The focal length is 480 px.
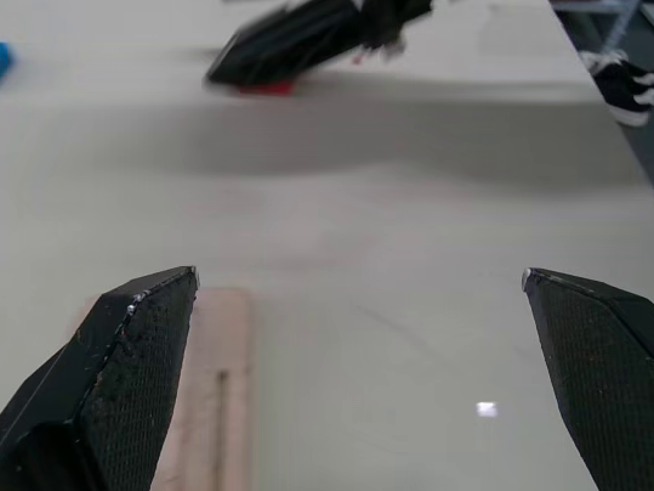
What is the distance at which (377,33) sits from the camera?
0.743ft

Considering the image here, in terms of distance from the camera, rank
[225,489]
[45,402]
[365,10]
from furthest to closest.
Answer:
[365,10] → [225,489] → [45,402]

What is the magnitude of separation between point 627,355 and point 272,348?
0.375ft

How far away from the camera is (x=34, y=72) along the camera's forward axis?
245mm

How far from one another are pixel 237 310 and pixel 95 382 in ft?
0.360

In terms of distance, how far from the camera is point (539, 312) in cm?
9.6

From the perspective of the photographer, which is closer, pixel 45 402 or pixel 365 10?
pixel 45 402

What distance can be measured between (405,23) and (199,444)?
200mm

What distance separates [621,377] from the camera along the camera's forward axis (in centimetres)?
7.0

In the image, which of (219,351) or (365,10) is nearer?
(219,351)

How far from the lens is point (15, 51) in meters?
0.255

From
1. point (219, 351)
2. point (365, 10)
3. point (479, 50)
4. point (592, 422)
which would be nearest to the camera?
point (592, 422)

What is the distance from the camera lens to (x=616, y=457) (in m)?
0.071

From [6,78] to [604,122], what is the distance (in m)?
0.312

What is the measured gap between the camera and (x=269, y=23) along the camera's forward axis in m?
0.237

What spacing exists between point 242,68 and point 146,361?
0.200 metres

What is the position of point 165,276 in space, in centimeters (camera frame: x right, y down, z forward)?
(-3.0, 0.6, 9.0)

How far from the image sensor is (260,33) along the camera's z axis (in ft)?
0.778

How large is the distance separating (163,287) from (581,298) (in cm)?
7.1

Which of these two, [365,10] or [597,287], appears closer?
[597,287]

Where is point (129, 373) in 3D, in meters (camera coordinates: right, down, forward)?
(-0.028, 0.018, 0.068)

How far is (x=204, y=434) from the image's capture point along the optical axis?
0.469 feet

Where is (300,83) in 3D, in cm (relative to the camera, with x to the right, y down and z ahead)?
(-1.4, -8.3, 24.8)
